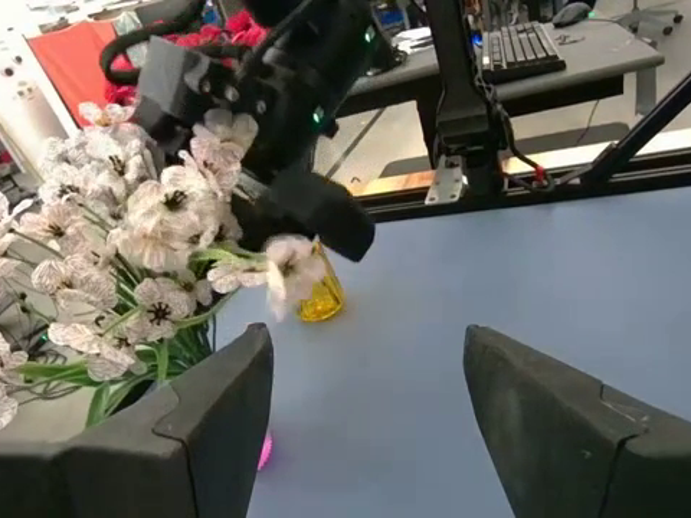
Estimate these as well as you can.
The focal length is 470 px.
From the camera's point of view, which is nearer: the spot at <557, 356> or the spot at <618, 151>?
Answer: In this photo, of the spot at <557, 356> and the spot at <618, 151>, the one closer to the camera is the spot at <557, 356>.
Tell me which of the spot at <498, 397> and the spot at <251, 180> is more distant from the lens.
Answer: Given the spot at <498, 397> and the spot at <251, 180>, the farther one from the lens is the spot at <251, 180>.
Camera distance of the spot at <254, 377>?
Answer: In camera coordinates, the spot at <254, 377> has a depth of 0.085 metres.
What distance is the spot at <220, 243> from the camera at?
Answer: The spot at <220, 243> appears at a camera distance of 0.239 metres.
How far away does the spot at <565, 199> sit from the point where this was shot?
Answer: The z-distance from the camera to the spot at <565, 199> is 0.625 metres.
